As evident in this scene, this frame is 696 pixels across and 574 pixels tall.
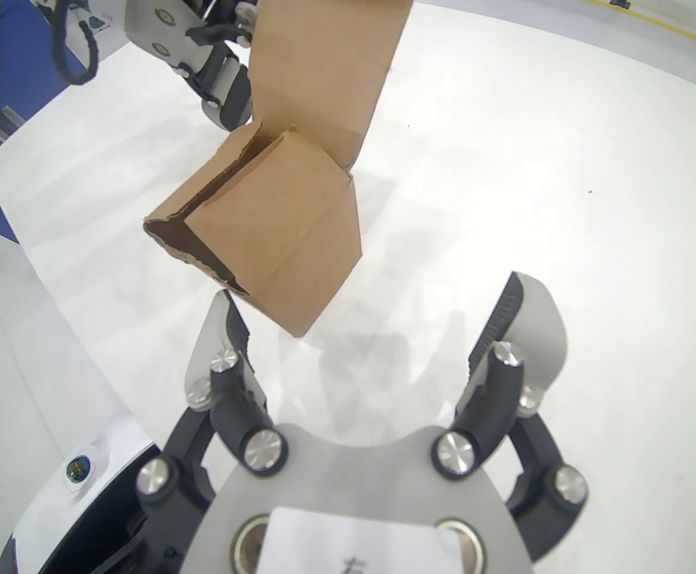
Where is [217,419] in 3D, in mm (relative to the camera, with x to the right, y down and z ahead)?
(-39, 40, 70)

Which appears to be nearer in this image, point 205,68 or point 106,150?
point 205,68

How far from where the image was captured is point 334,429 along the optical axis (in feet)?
0.508

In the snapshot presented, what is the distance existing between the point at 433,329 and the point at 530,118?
236 mm

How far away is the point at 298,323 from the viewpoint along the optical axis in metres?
0.164

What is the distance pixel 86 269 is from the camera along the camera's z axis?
21.7 centimetres

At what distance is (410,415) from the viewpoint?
6.10 inches

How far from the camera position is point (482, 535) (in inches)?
1.73

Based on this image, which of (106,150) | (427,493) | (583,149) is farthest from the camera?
(106,150)

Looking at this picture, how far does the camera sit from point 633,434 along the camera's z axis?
138 mm

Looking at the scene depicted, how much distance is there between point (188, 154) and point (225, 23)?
0.172 metres

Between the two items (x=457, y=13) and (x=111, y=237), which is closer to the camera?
(x=111, y=237)

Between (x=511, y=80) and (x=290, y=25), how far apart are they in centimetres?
28.9

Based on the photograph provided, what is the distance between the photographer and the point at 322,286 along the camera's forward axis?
0.545 feet

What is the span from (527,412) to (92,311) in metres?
0.297

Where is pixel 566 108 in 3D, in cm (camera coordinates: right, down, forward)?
(21.2, -16.9, 25.1)

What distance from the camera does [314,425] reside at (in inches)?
6.17

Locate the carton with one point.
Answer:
(271, 234)
